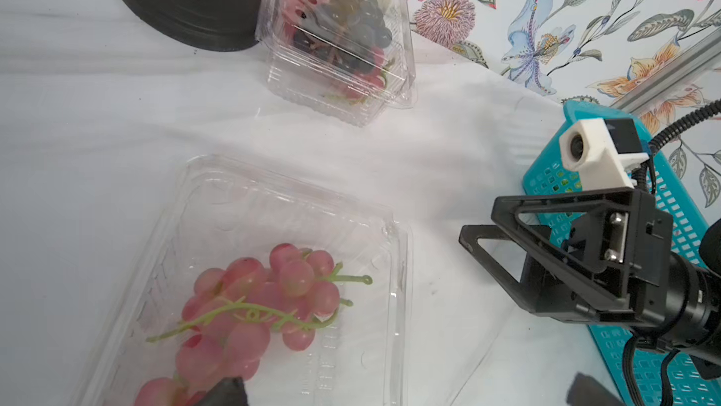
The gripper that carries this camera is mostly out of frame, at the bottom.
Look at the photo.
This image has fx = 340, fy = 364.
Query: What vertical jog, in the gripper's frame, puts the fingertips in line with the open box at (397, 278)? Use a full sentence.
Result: The up/down move of the end effector in its own frame that lines it up with the open box at (397, 278) is 85 millimeters down.
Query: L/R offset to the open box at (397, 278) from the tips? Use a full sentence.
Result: I need to move sideways to line up with the open box at (397, 278), and the move is 10 millimeters to the left.
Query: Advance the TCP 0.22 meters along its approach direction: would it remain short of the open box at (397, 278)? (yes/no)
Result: No.
